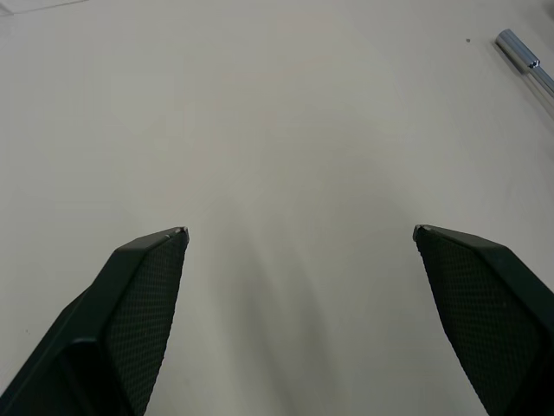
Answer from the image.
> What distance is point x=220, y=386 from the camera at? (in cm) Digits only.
13.8
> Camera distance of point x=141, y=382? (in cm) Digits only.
6.8
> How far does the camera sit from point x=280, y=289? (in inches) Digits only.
6.1
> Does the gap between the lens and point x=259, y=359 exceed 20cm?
no
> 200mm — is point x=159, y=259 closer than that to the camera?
yes
